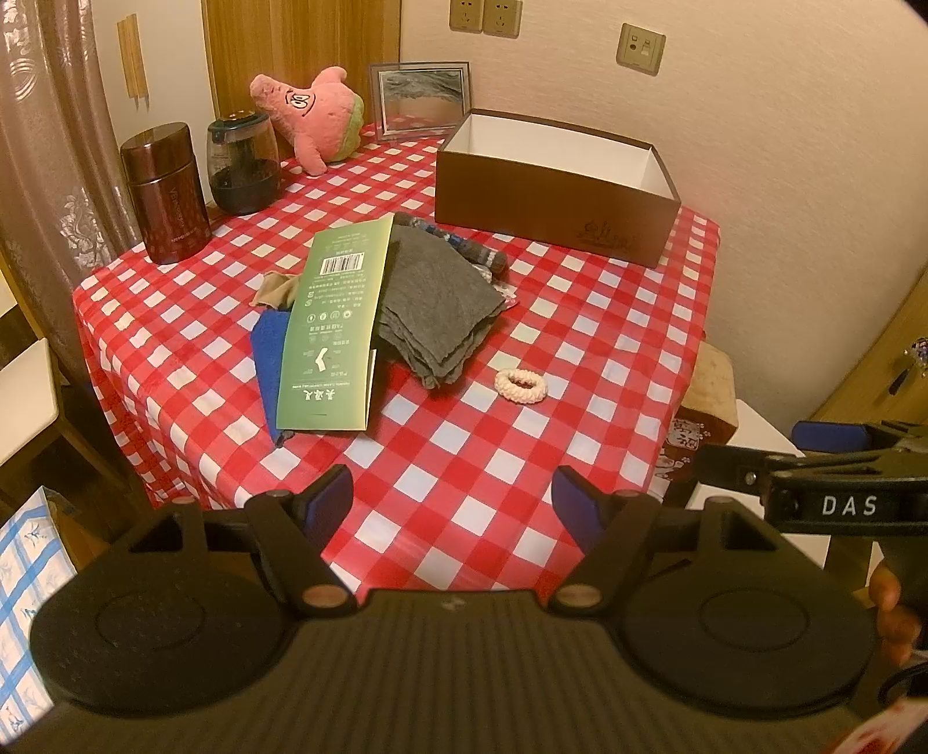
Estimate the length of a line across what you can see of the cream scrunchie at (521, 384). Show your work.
Physical size ≈ 5.1 cm
Edges: (493, 386), (547, 386)
Size in the image = 547 − 493 = 54 px
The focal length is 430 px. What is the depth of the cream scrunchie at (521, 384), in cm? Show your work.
Distance = focal length × physical size / size in the image = 430 × 5.1 / 54 = 40.6 cm
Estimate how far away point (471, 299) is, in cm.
43.3
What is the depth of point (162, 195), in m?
0.460
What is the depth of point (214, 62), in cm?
50.2
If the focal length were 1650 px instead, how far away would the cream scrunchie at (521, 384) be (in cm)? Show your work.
Distance = focal length × physical size / size in the image = 1650 × 5.1 / 54 = 155.8 cm
